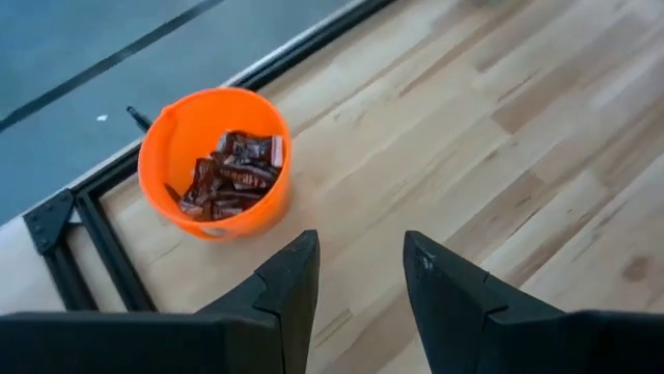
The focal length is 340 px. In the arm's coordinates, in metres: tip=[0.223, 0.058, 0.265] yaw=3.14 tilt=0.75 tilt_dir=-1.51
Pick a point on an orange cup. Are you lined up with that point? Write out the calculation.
Orange cup: pixel (174, 135)
Going straight down, the gripper lands at: (360, 308)
Gap right in the image ≈ -0.192 m
Gap up in the image ≈ 0.169 m
Image right, in the arm's axes = (cos(yaw), sin(yaw)) = (cos(3.14), sin(3.14)) = (-1.000, 0.002)
Image up, in the arm's axes = (-sin(yaw), cos(yaw)) = (-0.002, -1.000)
Move = gap right × image right + gap up × image up = -0.192 × (-1.000, 0.002) + 0.169 × (-0.002, -1.000) = (0.192, -0.169) m
Target = tip + move = (0.223, 0.058) + (0.192, -0.169) = (0.415, -0.111) m
Length of the move = √(0.192² + (-0.169)²) = 0.256 m
Lined up (within 0.02 m)? 0.256 ≥ 0.02, so no
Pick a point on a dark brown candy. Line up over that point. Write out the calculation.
Dark brown candy: pixel (230, 174)
Going straight down, the gripper lands at: (360, 308)
Gap right in the image ≈ -0.131 m
Gap up in the image ≈ 0.128 m
Image right, in the arm's axes = (cos(yaw), sin(yaw)) = (cos(3.14), sin(3.14)) = (-1.000, 0.002)
Image up, in the arm's axes = (-sin(yaw), cos(yaw)) = (-0.002, -1.000)
Move = gap right × image right + gap up × image up = -0.131 × (-1.000, 0.002) + 0.128 × (-0.002, -1.000) = (0.131, -0.128) m
Target = tip + move = (0.223, 0.058) + (0.131, -0.128) = (0.354, -0.070) m
Length of the move = √(0.131² + (-0.128)²) = 0.183 m
Lined up to begin with (within 0.02 m)? 0.183 ≥ 0.02, so no
